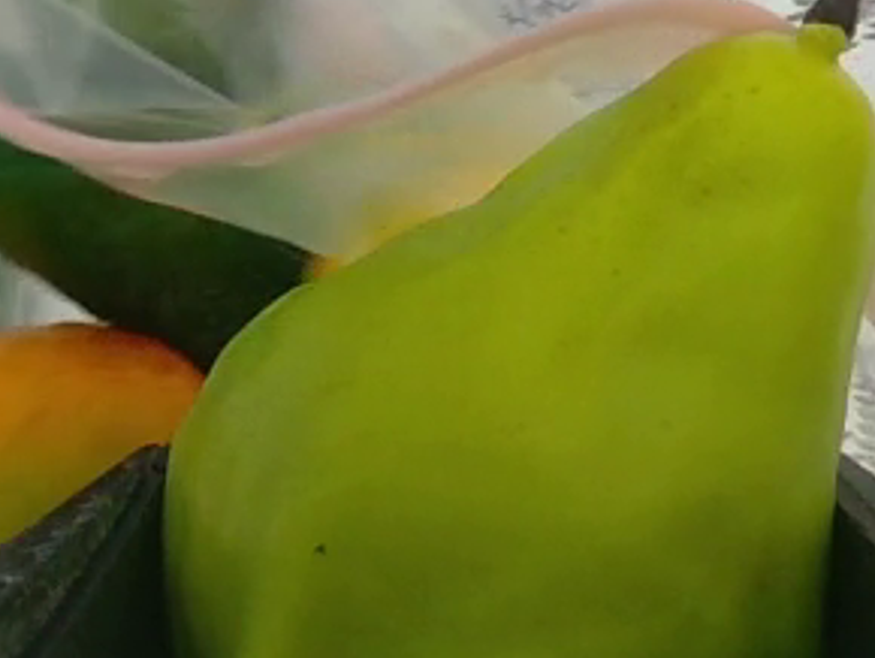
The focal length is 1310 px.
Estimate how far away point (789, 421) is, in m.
0.112
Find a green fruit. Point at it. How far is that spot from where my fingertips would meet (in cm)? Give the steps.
Where the fingertips would meet: at (488, 477), depth: about 14.9 cm
Green fruit: at (505, 484), depth: about 10.7 cm
Ahead = object depth - fingertip depth = 10.7 - 14.9 = -4.2 cm
Right of the fingertips: about 0.2 cm
Down from the fingertips: about -0.5 cm
Distance = sqrt(ahead^2 + right^2 + down^2) = sqrt((-4.2)^2 + 0.2^2 + (-0.5)^2) = 4.2 cm
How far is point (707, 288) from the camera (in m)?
0.109
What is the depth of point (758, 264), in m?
0.109
